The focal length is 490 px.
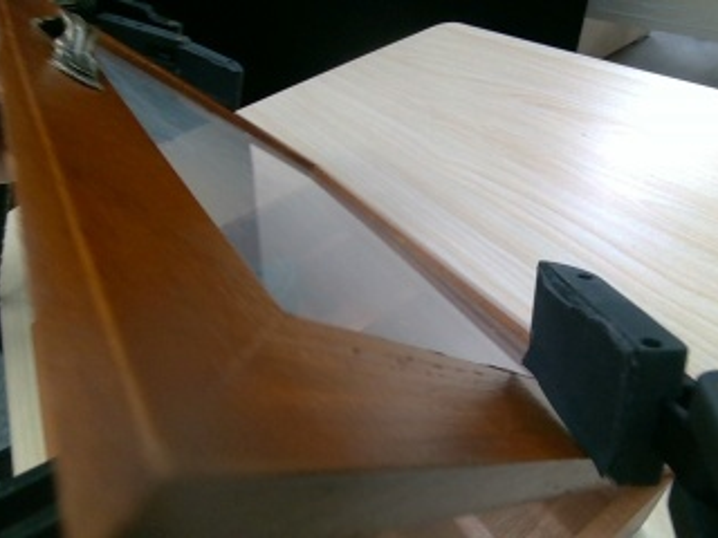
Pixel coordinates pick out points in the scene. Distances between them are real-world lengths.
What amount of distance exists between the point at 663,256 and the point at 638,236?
0.022m

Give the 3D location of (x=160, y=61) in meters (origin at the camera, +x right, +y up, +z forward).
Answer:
(-0.113, 0.118, 0.279)

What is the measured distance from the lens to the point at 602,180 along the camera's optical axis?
365mm

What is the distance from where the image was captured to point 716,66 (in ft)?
5.693

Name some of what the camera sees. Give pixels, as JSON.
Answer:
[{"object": "metal latch", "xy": [77, 45]}]

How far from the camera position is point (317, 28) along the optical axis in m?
1.021

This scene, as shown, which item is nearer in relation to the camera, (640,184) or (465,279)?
(465,279)

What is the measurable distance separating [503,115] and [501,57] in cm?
14.0

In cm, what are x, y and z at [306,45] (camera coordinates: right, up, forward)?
(-11.0, 47.2, 103.0)

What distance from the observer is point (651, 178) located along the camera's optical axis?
0.357 metres

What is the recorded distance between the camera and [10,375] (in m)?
0.336

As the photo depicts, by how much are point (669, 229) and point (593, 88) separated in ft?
0.707

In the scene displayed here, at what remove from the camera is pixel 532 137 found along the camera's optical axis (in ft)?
1.390

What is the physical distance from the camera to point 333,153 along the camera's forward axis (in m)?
0.468

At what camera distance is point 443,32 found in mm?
642

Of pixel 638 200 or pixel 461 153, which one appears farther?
pixel 461 153

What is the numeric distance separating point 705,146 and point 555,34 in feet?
3.910
